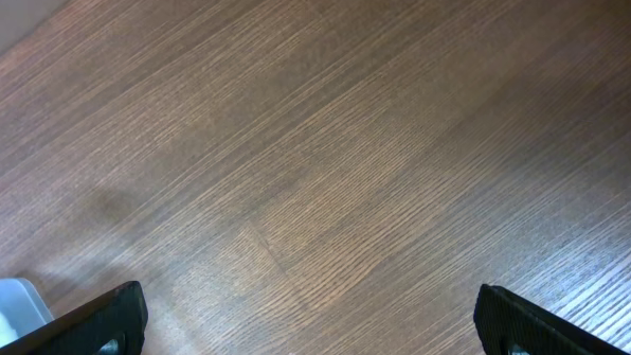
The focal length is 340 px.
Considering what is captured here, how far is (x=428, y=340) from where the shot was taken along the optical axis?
287mm

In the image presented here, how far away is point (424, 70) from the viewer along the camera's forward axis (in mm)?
311

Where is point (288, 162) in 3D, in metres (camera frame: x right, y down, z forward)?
(-0.024, -0.013, 0.311)

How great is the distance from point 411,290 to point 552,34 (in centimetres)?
26.3

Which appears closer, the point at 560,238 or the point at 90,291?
the point at 560,238

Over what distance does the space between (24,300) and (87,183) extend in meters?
0.112

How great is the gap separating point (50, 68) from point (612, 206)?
0.534 meters

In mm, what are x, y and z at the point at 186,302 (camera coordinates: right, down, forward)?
(-114, 110, 305)

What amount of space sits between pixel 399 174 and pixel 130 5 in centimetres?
31.0

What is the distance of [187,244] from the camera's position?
0.310 m

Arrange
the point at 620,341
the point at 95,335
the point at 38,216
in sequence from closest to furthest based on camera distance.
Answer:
1. the point at 95,335
2. the point at 620,341
3. the point at 38,216

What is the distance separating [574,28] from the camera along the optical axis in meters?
0.305

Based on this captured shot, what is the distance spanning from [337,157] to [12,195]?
31.0 centimetres

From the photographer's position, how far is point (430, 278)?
29.2 centimetres

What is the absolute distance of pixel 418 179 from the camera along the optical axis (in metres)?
0.301

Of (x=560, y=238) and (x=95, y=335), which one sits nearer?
(x=95, y=335)

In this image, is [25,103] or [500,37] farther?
[25,103]

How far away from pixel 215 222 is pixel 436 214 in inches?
7.70

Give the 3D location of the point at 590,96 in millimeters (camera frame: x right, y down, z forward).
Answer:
(243, -71, 297)

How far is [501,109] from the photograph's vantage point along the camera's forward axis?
0.302 m

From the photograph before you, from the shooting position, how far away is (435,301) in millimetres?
290

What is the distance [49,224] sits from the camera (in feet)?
1.053

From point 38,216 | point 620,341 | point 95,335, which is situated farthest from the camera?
point 38,216
